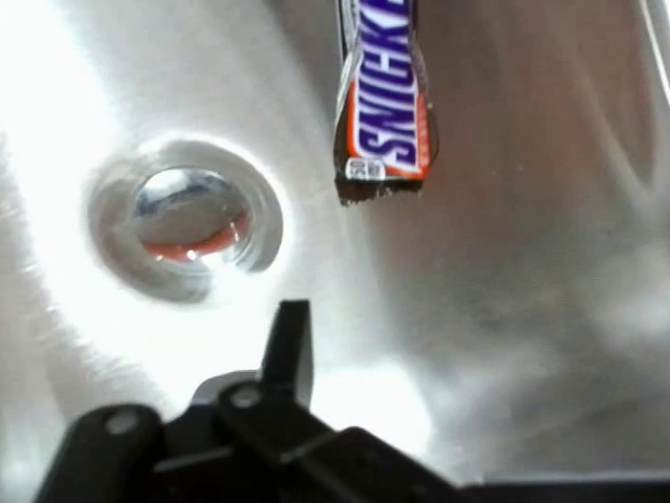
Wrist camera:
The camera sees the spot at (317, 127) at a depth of 233 millimeters.
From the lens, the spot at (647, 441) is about 245 millimeters away.
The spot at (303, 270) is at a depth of 264 millimeters.
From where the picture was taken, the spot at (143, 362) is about 282 millimeters away.
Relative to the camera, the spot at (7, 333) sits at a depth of 269 millimeters.
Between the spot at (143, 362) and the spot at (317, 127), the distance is 121 millimeters.
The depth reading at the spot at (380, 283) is 265 millimeters.
